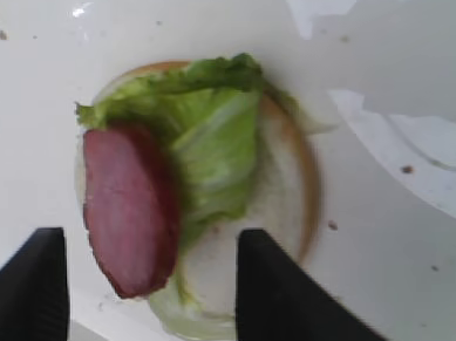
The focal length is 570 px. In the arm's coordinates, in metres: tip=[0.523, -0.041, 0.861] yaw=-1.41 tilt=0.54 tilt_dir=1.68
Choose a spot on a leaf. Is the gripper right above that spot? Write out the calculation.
Leaf: at (215, 128)
Where the gripper would land: (248, 146)
Error right in the image ≈ -0.009 m
Error up in the image ≈ 0.006 m
Image right, in the arm's axes = (cos(yaw), sin(yaw)) = (cos(-1.41), sin(-1.41)) = (0.160, -0.987)
Image up, in the arm's axes = (-sin(yaw), cos(yaw)) = (0.987, 0.160)
Move = error right × image right + error up × image up = -0.009 × (0.160, -0.987) + 0.006 × (0.987, 0.160) = (0.004, 0.010) m
Target = tip + move = (0.523, -0.041) + (0.004, 0.010) = (0.527, -0.031) m
Distance to move = √(0.004² + 0.010²) = 0.011 m
Lined up (within 0.02 m)? 0.011 < 0.02, so yes
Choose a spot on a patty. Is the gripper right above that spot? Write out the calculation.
Patty: at (129, 207)
Where the gripper would land: (248, 146)
Error right in the image ≈ -0.033 m
Error up in the image ≈ -0.024 m
Image right, in the arm's axes = (cos(yaw), sin(yaw)) = (cos(-1.41), sin(-1.41)) = (0.160, -0.987)
Image up, in the arm's axes = (-sin(yaw), cos(yaw)) = (0.987, 0.160)
Move = error right × image right + error up × image up = -0.033 × (0.160, -0.987) + (-0.024) × (0.987, 0.160) = (-0.029, 0.029) m
Target = tip + move = (0.523, -0.041) + (-0.029, 0.029) = (0.494, -0.012) m
Distance to move = √((-0.029)² + 0.029²) = 0.041 m
Lined up (within 0.02 m)? 0.041 ≥ 0.02, so no
